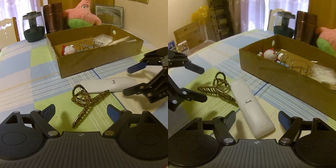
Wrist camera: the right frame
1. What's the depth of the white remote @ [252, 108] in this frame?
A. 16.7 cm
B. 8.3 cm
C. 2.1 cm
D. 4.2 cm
A. 16.7 cm
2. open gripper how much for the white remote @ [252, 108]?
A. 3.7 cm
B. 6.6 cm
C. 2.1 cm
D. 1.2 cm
A. 3.7 cm
